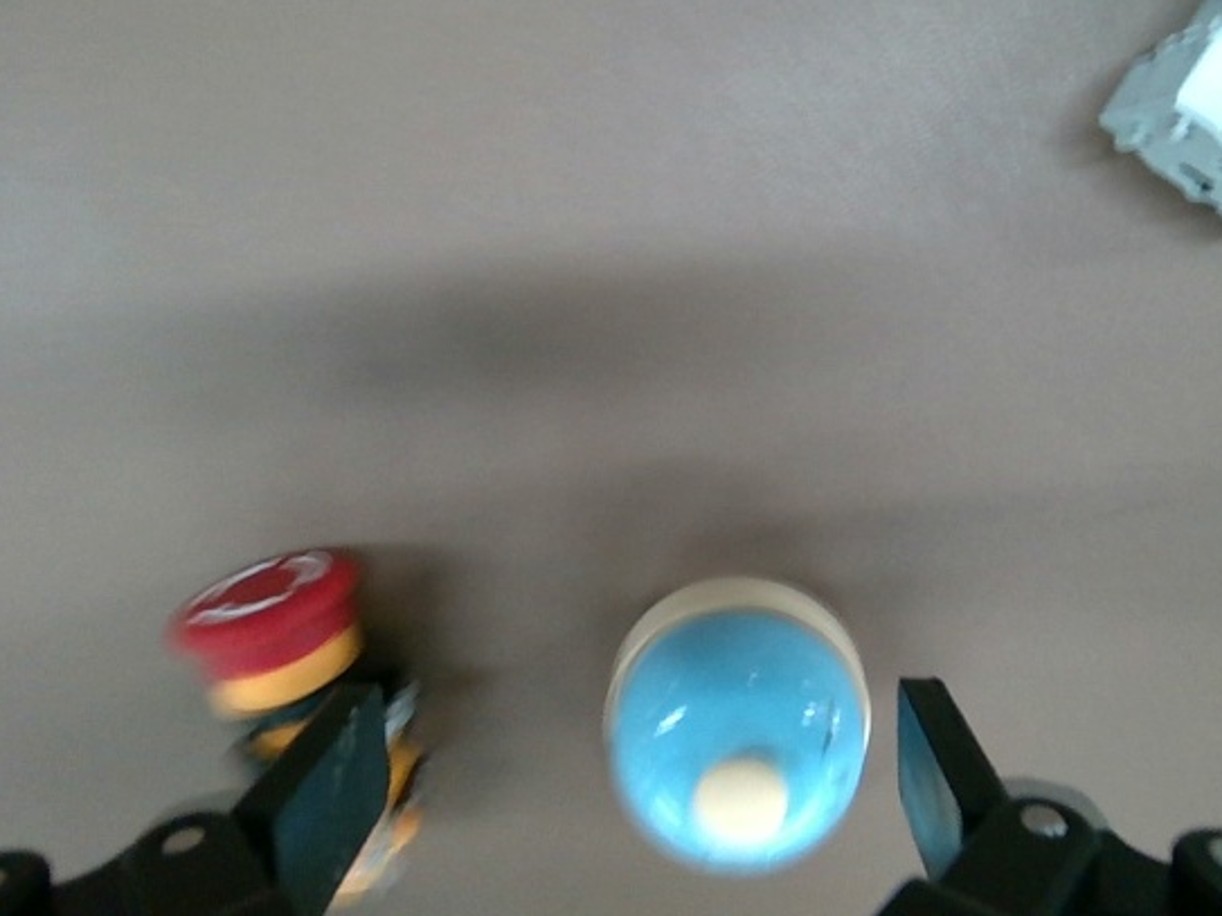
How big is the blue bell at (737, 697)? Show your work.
True size ~ 6.4 cm
Edges: (737, 577), (737, 872)
Apparent size = 872 - 577 = 295 px
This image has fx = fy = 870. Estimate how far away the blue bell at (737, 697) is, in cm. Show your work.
Distance = focal length * true size / apparent size = 870 * 6.4 / 295 = 18.9 cm
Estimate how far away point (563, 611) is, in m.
0.217
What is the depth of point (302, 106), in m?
0.196
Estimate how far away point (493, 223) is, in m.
0.199
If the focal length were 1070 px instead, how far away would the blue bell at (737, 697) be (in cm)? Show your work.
Distance = focal length * true size / apparent size = 1070 * 6.4 / 295 = 23.2 cm
